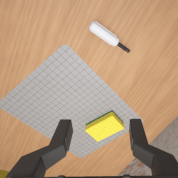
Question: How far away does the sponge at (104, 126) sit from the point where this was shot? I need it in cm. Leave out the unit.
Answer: 55.6

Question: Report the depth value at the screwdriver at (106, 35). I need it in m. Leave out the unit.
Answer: 0.406

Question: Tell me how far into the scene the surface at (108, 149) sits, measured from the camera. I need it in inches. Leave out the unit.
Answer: 26.2

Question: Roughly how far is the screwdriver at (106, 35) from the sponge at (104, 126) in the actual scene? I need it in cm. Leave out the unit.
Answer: 27.8

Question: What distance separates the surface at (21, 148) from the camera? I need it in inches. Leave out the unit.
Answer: 26.7

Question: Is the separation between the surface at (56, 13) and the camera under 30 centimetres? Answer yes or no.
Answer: No

